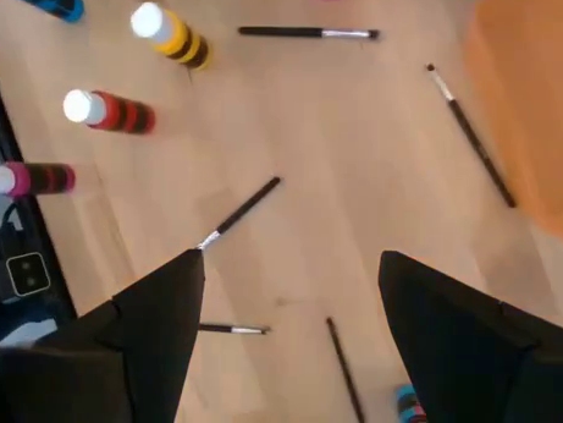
> The silver ferrule at pixel [329, 32]: offset from the fingertips, in the hand frame?
right by 5.3 cm, up by 7.2 cm, forward by 29.4 cm
